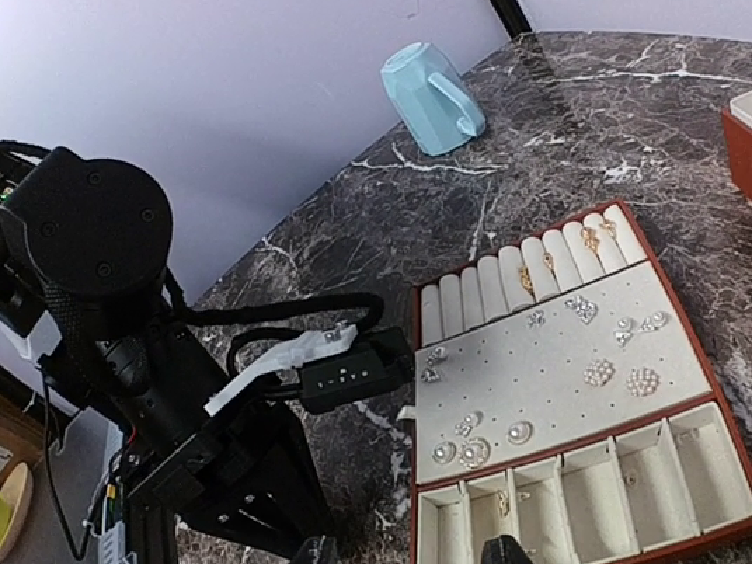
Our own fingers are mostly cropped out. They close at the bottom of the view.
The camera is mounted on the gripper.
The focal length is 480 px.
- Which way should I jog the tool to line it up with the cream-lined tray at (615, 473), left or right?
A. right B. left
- A
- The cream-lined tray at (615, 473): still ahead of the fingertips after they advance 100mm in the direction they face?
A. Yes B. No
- B
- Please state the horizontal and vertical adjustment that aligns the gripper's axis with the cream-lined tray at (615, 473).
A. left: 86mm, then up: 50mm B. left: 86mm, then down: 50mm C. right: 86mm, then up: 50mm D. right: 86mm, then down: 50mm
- D
